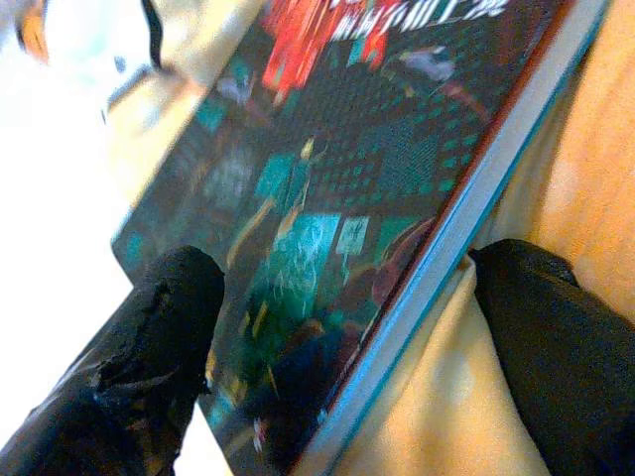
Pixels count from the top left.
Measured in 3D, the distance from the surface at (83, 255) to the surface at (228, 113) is 14.4 centimeters.
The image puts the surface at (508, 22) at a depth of 8.9 centimeters.
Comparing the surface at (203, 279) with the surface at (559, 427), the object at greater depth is the surface at (203, 279).
